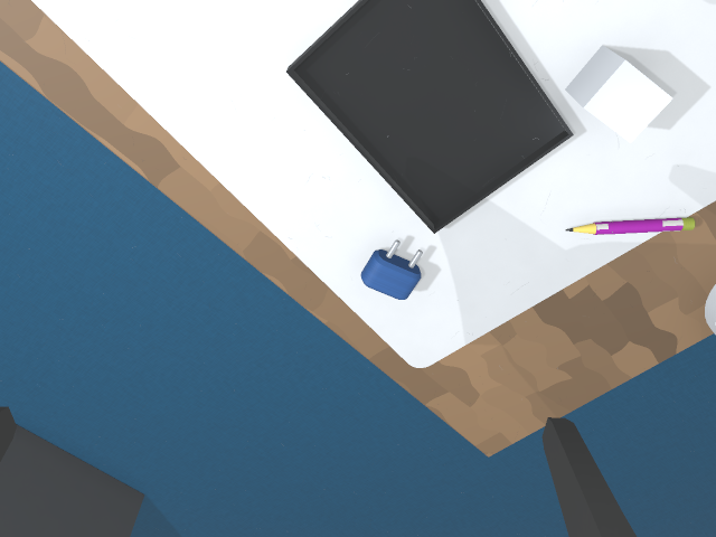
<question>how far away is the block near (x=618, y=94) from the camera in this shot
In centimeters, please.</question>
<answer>It's roughly 33.7 centimeters from the lens.</answer>
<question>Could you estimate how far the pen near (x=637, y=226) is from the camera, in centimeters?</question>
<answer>Around 41.8 centimeters.</answer>
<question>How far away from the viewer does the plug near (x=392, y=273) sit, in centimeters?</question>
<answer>Estimated at 42.6 centimeters.</answer>
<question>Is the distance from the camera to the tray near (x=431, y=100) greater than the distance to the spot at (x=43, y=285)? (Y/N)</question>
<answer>N.</answer>
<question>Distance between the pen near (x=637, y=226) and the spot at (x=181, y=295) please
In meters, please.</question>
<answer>Best guess: 1.390 meters.</answer>
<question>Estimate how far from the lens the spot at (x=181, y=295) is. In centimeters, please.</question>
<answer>Roughly 161.8 centimeters from the viewpoint.</answer>
